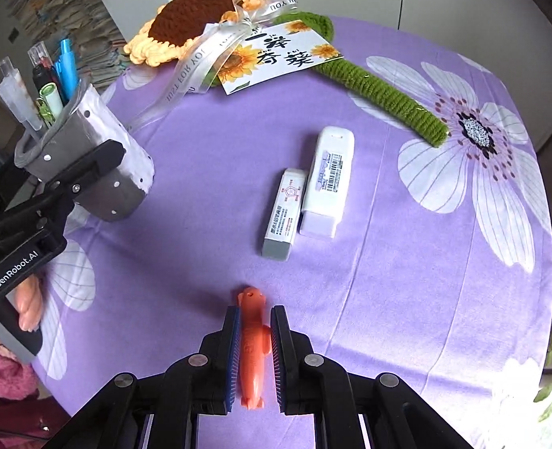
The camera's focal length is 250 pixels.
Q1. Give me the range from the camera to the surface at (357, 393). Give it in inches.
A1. 2.5

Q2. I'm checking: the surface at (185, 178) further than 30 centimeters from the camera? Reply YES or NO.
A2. NO

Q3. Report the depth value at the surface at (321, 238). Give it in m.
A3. 0.146

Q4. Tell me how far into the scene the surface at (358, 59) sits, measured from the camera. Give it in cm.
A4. 22.1

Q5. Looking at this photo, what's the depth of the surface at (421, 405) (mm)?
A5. 49

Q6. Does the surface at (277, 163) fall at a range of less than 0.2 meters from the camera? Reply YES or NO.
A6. YES

